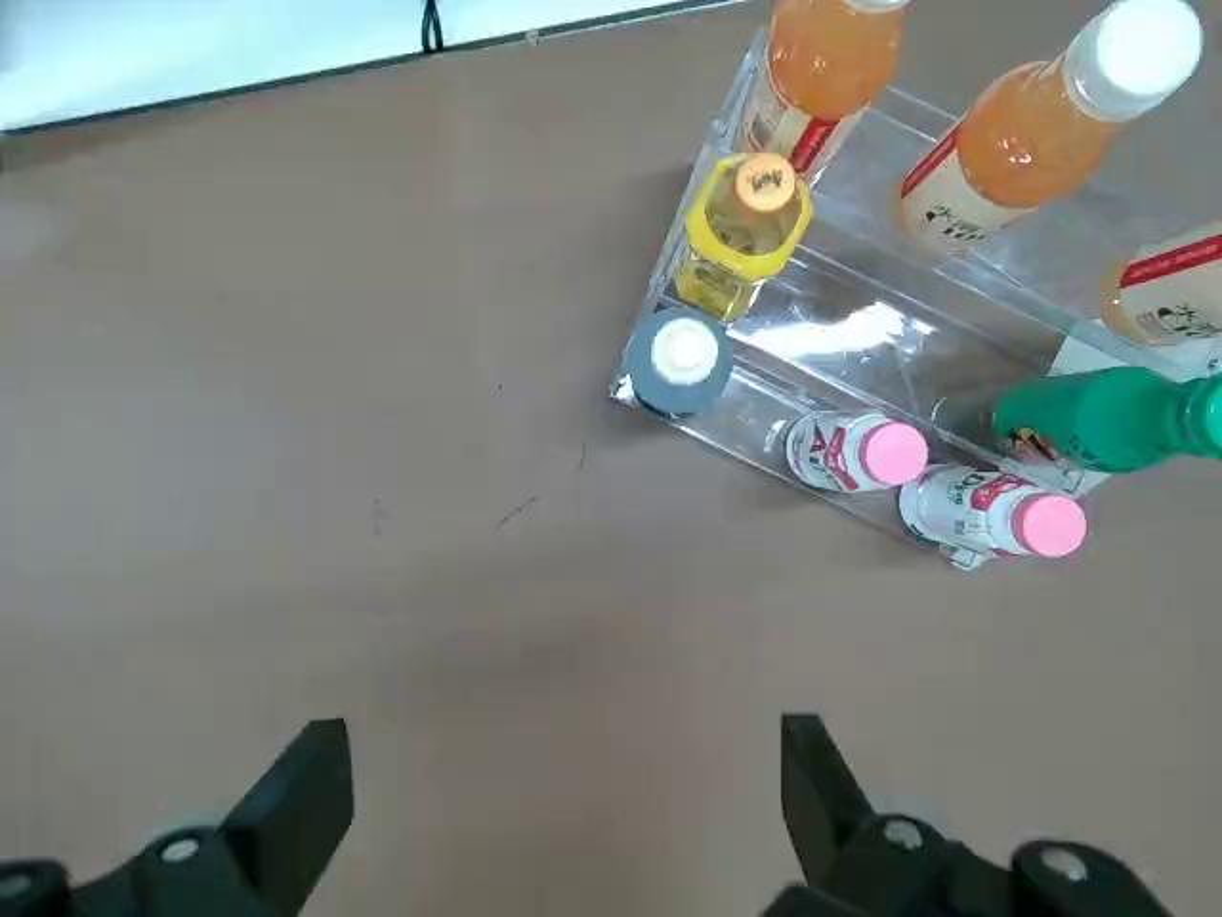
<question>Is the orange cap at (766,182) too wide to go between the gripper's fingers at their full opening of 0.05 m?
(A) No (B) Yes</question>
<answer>(A) No</answer>
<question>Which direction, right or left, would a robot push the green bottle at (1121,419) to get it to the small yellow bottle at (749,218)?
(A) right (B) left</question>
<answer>(B) left</answer>
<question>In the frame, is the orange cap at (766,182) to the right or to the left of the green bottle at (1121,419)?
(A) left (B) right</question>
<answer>(A) left</answer>
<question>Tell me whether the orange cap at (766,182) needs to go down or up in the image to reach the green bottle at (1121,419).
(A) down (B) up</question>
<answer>(A) down</answer>
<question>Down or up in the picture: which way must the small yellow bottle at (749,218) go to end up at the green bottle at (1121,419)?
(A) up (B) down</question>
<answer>(B) down</answer>
